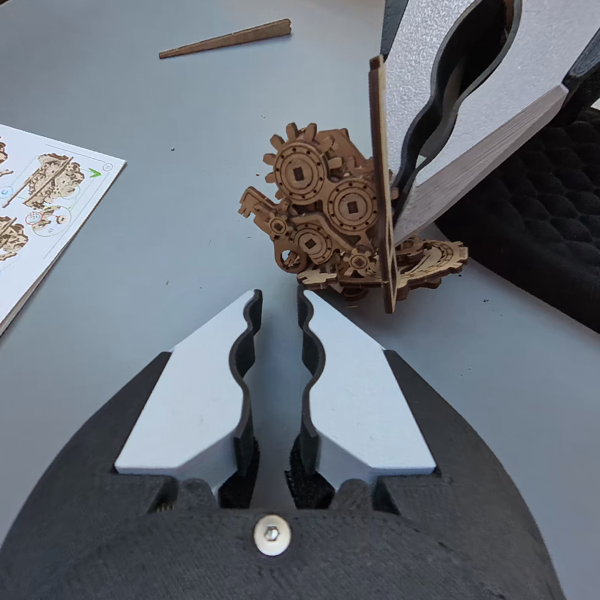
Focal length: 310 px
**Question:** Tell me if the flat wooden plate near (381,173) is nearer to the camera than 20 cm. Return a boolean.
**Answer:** true

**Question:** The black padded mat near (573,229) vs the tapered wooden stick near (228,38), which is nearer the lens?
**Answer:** The black padded mat, I think.

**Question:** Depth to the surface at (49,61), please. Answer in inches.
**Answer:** The surface at (49,61) sits about 9.5 in away.

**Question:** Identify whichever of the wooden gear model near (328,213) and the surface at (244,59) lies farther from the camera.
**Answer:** That would be the surface at (244,59).

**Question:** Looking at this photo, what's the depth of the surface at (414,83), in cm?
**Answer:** Roughly 11.7 cm from the viewpoint.

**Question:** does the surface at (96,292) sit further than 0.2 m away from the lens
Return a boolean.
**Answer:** false

